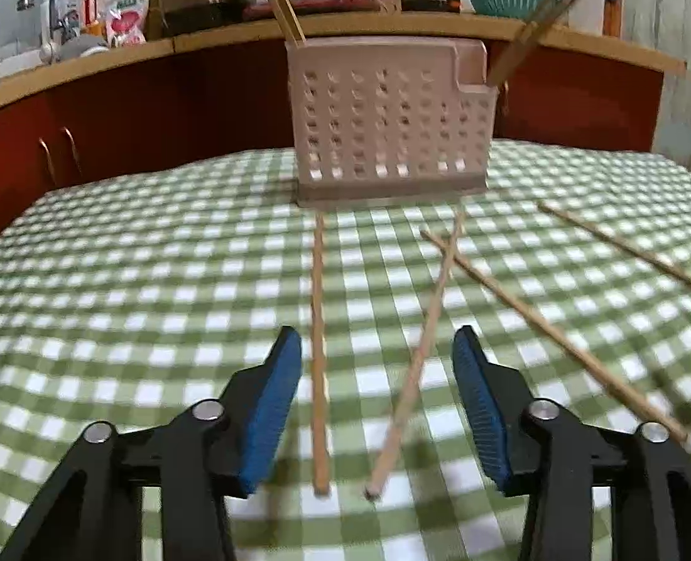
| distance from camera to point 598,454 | 6 cm |
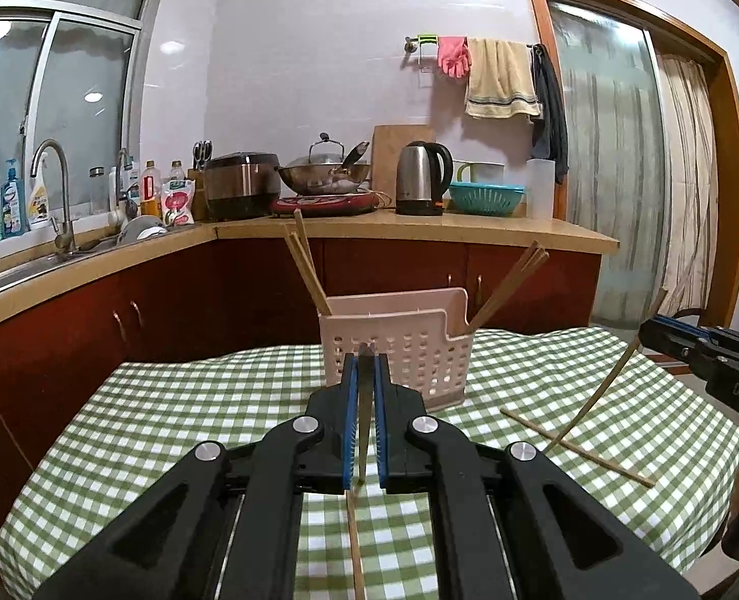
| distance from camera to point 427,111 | 111 cm |
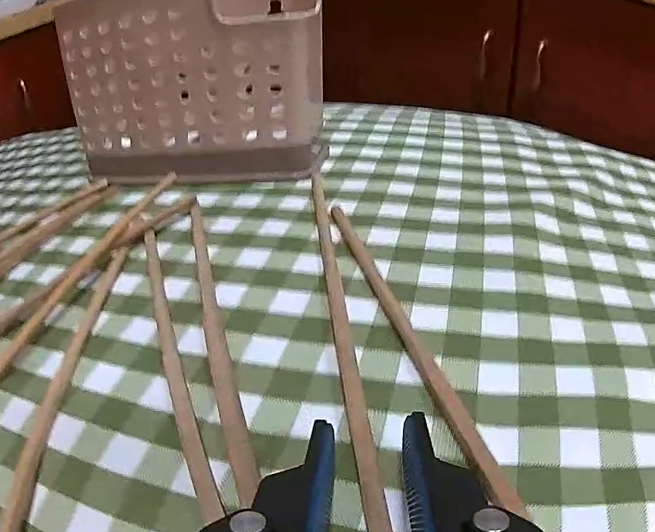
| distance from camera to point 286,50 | 25 cm |
